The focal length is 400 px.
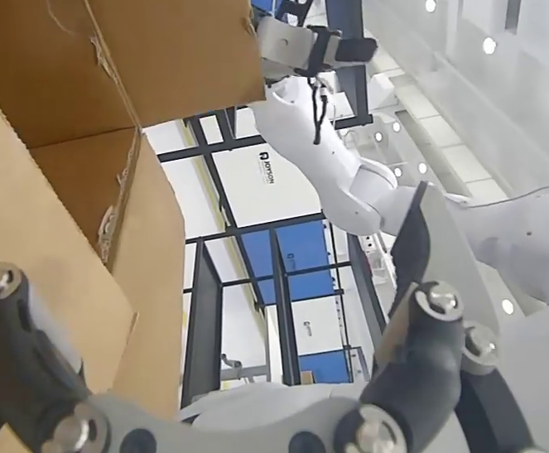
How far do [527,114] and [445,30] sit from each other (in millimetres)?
1684

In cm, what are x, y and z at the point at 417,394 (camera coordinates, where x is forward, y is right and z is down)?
(7.1, 2.3, 2.7)

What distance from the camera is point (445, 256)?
107mm

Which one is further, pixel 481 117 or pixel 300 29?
pixel 481 117

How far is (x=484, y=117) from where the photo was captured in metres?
5.771

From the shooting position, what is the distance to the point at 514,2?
500.8 cm

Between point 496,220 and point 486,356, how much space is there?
1.837 feet

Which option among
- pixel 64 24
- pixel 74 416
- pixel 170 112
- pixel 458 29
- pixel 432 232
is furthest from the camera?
pixel 458 29

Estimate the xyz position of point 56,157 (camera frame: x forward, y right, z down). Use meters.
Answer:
(0.320, -0.189, -0.058)

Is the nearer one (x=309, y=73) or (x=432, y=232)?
(x=432, y=232)

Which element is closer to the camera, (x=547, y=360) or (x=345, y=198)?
(x=547, y=360)

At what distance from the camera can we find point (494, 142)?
221.21 inches

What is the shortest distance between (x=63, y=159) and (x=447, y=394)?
1.090ft

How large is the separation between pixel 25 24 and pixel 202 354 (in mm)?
1421

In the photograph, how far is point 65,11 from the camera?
25.0 centimetres

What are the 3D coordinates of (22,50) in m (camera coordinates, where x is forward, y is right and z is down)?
(0.265, -0.192, -0.133)

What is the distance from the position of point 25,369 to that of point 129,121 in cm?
29.6

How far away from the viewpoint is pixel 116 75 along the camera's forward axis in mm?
299

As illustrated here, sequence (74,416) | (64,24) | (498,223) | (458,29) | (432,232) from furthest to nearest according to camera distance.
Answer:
(458,29) → (498,223) → (64,24) → (432,232) → (74,416)

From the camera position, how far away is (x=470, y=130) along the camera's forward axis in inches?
224.81

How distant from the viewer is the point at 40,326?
75 millimetres

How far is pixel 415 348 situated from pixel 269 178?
3716mm

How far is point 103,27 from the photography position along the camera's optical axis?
0.275 m
